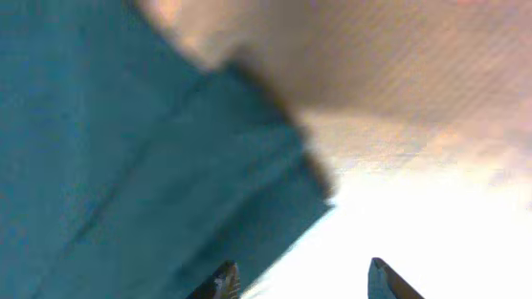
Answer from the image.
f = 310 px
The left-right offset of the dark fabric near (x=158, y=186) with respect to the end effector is 9.1 centimeters left.
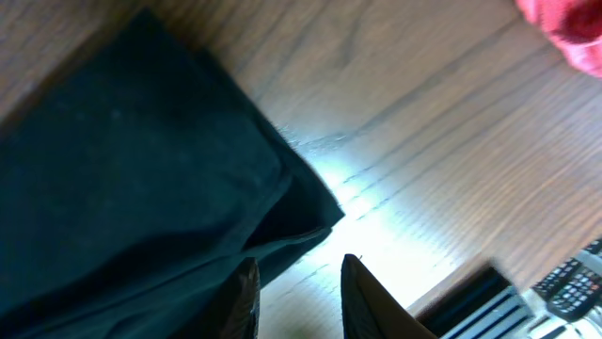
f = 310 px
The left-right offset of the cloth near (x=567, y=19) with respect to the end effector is 14.1 centimeters right.
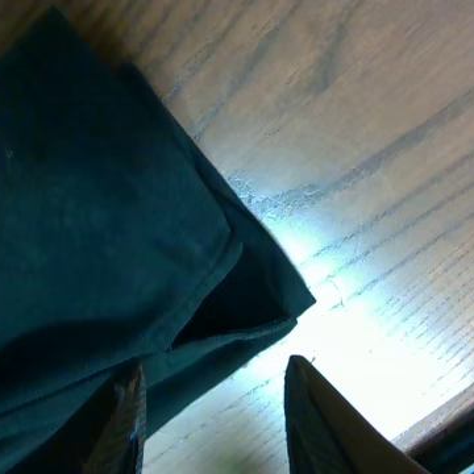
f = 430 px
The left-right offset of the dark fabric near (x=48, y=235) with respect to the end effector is 6.1 centimeters left.
